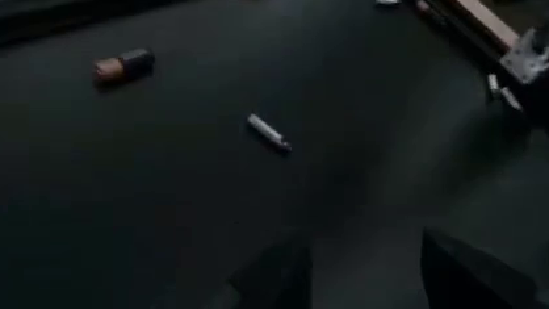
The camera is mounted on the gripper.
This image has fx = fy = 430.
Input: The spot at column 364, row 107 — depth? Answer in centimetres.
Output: The spot at column 364, row 107 appears at a camera distance of 45.0 cm.
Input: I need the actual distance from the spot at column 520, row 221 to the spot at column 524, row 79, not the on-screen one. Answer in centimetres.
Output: Straight-line distance, the spot at column 520, row 221 to the spot at column 524, row 79: 24.7 cm.
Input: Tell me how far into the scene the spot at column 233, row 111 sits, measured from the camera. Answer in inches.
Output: The distance from the camera to the spot at column 233, row 111 is 15.2 in.
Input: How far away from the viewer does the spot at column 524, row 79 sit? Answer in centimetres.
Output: Relative to the camera, the spot at column 524, row 79 sits at a depth of 57.3 cm.
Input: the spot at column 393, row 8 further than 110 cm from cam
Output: no
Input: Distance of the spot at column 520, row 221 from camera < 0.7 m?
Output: yes
